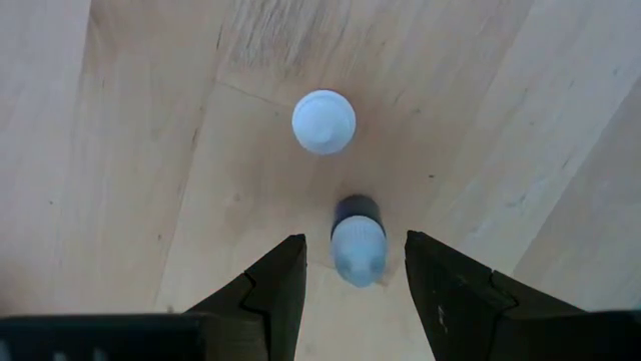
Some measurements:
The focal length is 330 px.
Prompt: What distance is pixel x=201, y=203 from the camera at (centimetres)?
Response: about 13.5 centimetres

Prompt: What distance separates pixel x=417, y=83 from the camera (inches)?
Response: about 4.7 inches

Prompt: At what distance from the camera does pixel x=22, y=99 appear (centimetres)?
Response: about 12.3 centimetres

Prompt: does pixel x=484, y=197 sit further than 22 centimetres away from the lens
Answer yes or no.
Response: no

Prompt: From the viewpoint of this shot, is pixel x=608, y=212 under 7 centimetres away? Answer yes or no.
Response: no

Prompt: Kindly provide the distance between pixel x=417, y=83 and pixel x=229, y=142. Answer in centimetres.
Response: about 7.5 centimetres

